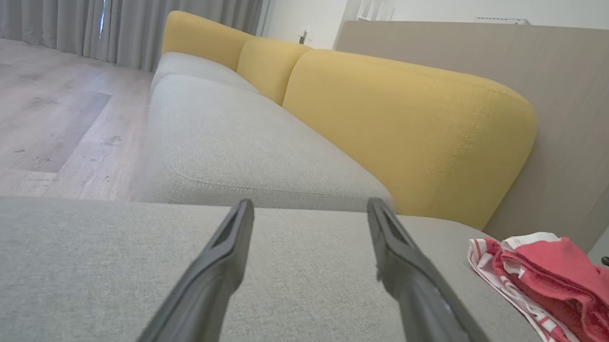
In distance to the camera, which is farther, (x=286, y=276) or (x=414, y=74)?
(x=414, y=74)

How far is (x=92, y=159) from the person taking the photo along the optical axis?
107.9 cm

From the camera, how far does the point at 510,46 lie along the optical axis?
0.88 m

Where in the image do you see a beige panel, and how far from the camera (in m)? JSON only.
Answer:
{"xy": [589, 96], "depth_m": 0.691}

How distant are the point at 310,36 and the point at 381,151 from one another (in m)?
1.56

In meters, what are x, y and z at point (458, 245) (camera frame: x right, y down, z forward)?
(0.245, 0.119, 0.446)

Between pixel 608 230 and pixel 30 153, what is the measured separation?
1.90 metres

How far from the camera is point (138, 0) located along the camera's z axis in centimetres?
283.2

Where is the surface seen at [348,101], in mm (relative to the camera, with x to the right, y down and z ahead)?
(160, -253, 1055)

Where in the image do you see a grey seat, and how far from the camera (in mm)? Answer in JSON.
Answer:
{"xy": [238, 142], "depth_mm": 622}

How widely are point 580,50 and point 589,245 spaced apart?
1.786 ft

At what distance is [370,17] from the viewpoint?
178.3 centimetres

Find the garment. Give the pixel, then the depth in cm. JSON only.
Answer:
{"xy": [554, 286], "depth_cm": 29.0}

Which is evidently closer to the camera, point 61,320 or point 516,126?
point 61,320

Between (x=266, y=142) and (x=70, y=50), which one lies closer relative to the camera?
(x=266, y=142)

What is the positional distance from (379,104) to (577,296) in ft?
2.38

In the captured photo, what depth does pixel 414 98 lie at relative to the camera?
794 millimetres

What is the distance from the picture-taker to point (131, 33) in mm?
2916

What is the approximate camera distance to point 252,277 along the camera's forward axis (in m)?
0.23

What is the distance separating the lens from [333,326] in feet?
0.69
